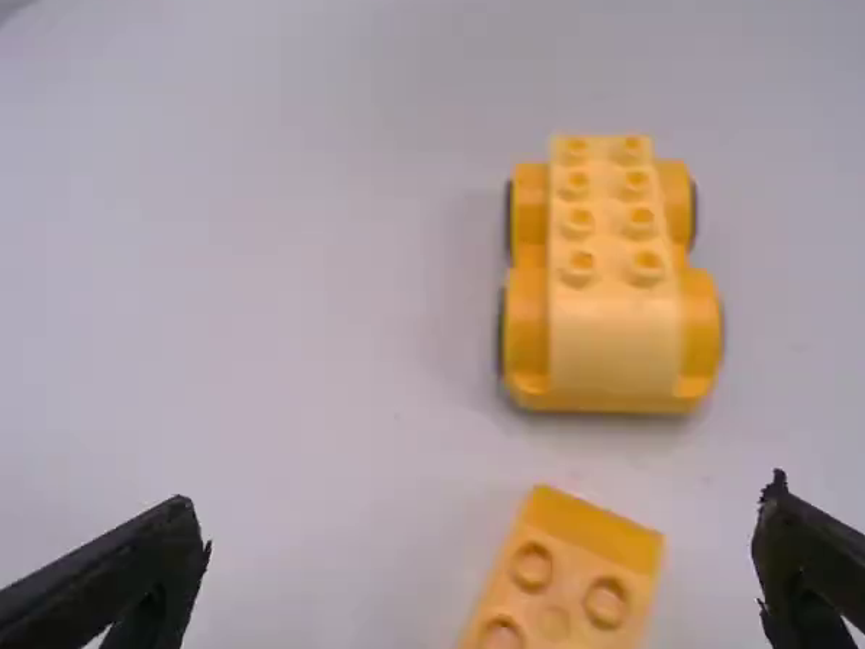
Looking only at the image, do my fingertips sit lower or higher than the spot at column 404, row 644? higher
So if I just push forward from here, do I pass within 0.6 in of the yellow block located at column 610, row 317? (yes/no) no
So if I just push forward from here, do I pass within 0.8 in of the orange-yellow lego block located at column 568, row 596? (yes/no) no
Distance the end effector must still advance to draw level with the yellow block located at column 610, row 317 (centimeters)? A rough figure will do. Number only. 5
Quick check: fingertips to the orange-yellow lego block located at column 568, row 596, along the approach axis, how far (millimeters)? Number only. 10
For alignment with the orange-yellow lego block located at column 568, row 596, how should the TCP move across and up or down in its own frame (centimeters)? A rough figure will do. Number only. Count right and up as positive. 2, -3
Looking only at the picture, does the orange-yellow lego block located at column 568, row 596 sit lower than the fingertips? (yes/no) yes
